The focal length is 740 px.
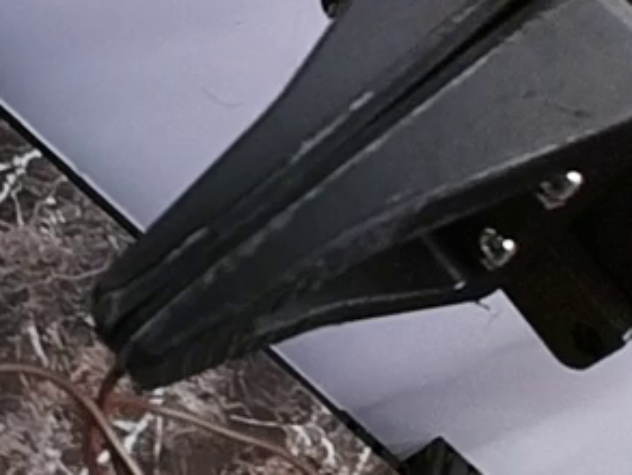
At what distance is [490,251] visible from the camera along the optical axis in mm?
125

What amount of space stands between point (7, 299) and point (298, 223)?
0.385m

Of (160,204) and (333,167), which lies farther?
(160,204)

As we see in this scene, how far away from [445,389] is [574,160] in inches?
21.59

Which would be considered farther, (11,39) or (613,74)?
(11,39)

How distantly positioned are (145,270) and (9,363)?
0.348 m

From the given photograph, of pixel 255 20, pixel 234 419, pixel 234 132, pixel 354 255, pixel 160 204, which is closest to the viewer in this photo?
pixel 354 255

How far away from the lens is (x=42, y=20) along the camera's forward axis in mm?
578

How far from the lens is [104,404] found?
41.5 centimetres

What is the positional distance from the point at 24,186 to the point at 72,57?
14.3 cm

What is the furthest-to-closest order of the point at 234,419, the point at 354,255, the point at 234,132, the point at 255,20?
the point at 234,132, the point at 255,20, the point at 234,419, the point at 354,255

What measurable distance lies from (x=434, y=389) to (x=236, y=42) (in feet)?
1.072

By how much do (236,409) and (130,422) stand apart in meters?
0.090

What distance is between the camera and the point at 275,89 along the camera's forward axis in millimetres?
556

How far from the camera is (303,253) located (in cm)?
8.6

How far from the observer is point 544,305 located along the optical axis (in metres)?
0.139

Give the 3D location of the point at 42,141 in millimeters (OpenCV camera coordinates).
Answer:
(-239, -86, 617)

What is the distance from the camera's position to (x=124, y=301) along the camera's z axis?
8.6 cm

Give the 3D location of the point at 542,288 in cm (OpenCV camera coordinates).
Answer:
(4.4, 0.9, 13.8)

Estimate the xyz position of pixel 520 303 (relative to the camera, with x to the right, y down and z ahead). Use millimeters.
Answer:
(41, 13, 143)

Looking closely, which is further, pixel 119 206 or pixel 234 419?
pixel 119 206

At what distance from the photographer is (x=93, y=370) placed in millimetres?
432

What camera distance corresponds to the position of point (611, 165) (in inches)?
3.88
